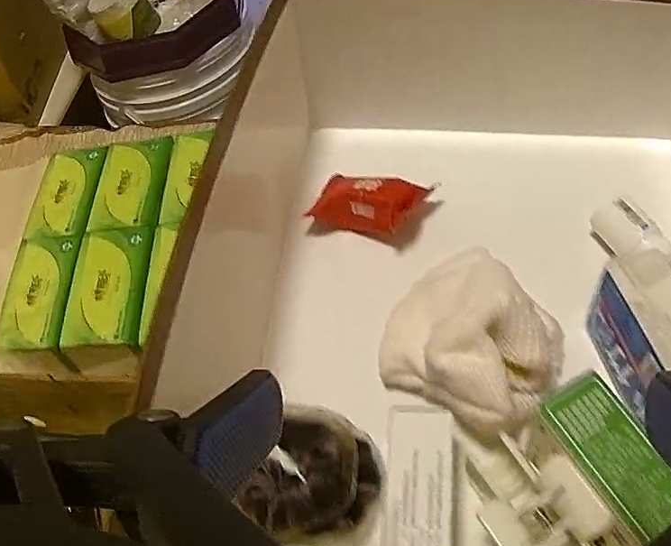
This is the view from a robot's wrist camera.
[request] is the spot at pixel x=619, y=469 closer than 0.091 m to the camera
Reply YES or NO.
[reply] NO.
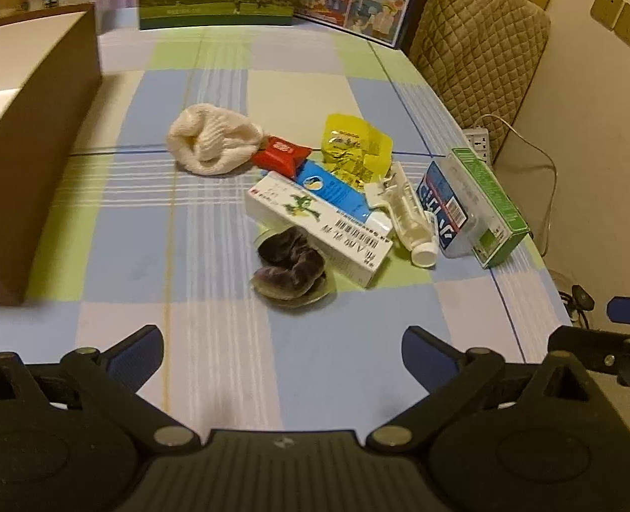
[request] is the spot at pixel x=439, y=433 closer than 0.2 m to the camera
Reply YES or NO.
[reply] YES.
